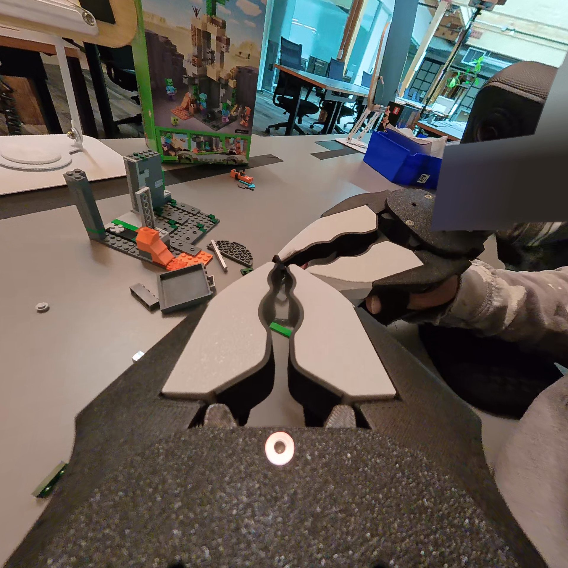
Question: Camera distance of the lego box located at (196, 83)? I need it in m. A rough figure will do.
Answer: Approx. 0.40 m

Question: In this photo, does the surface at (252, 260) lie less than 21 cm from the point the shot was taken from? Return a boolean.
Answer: False

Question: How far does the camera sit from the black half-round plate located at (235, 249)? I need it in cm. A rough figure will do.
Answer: Approx. 32 cm

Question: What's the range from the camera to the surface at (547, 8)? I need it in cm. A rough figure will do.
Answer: Approx. 430 cm

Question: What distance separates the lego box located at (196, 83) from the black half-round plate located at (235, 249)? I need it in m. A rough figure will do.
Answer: Approx. 0.31 m

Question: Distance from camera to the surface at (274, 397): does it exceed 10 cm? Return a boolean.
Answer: True

